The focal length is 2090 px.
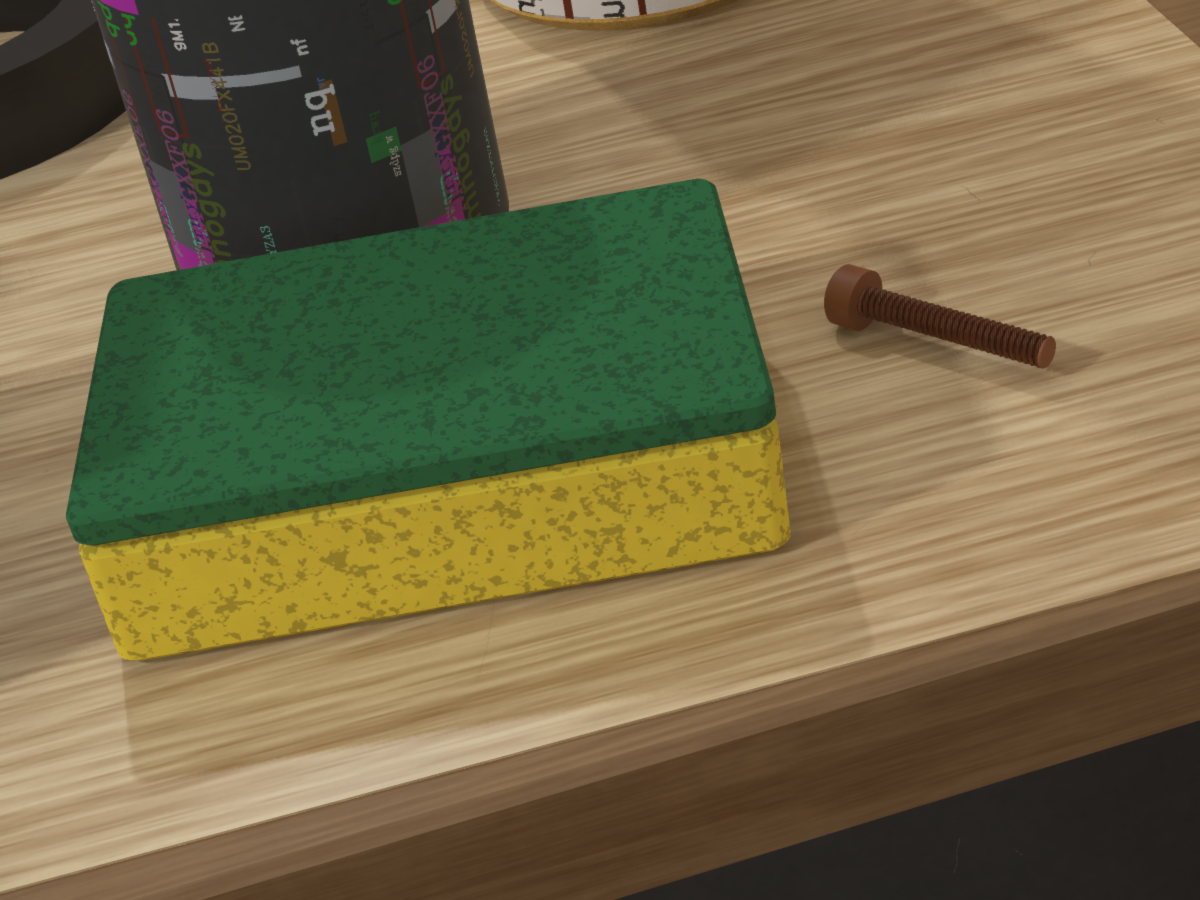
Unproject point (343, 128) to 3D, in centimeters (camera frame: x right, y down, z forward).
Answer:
(-4.7, -5.9, 38.0)

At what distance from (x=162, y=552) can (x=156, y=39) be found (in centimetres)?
10.2

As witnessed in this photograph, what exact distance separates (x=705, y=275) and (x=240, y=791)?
11.4 centimetres

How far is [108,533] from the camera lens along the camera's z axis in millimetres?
322

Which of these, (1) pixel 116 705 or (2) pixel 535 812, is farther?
(1) pixel 116 705

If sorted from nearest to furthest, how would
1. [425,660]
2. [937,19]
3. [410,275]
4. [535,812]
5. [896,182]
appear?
[535,812] < [425,660] < [410,275] < [896,182] < [937,19]

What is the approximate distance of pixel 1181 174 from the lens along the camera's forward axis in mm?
413

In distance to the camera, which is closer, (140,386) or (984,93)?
(140,386)

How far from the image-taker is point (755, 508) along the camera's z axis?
331mm

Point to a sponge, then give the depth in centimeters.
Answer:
(425, 422), 32.7 centimeters

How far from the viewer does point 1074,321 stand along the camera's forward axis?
14.88 inches

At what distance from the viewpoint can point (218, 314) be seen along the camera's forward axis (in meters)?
0.36

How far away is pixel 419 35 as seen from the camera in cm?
38.2

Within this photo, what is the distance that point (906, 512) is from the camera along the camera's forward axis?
342 millimetres

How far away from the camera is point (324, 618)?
1.102 feet

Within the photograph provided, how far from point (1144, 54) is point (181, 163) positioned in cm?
20.9

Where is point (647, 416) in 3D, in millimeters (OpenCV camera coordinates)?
(7, -5, 320)

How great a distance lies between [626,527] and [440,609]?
3.4 centimetres
